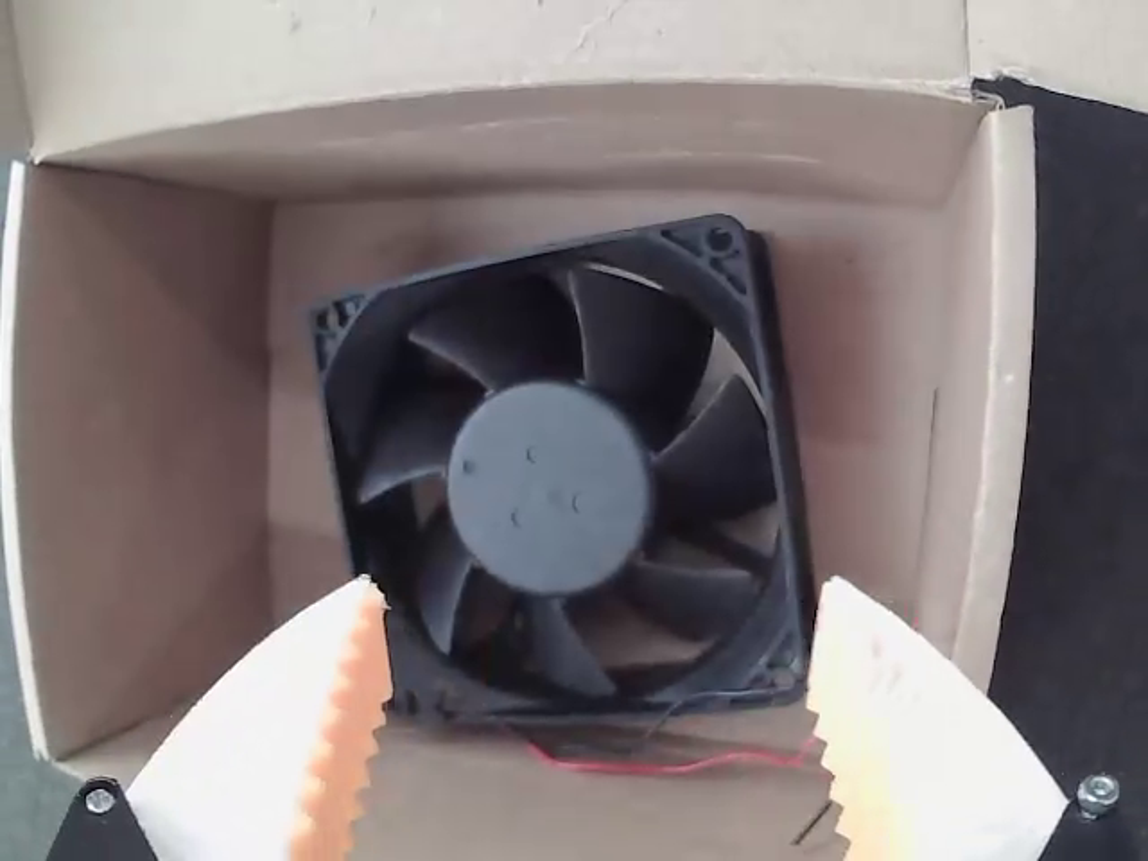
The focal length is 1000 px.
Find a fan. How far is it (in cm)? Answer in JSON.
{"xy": [531, 381], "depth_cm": 18.8}
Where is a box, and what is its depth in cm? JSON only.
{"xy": [248, 160], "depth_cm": 17.4}
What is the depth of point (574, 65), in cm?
11.9
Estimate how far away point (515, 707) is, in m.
0.20
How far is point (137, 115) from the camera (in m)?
0.14
